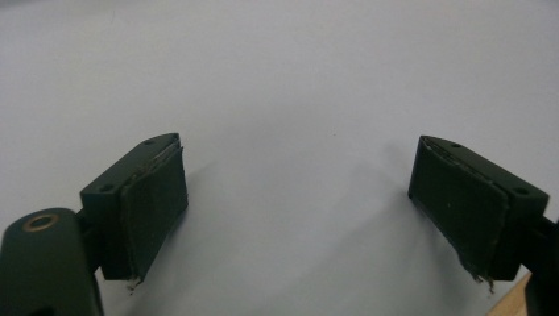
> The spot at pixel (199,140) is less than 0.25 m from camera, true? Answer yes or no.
yes
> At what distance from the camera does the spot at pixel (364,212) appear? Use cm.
10.1 cm
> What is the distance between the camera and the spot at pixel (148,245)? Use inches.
2.6 in
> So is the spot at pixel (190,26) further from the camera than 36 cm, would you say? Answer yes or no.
no
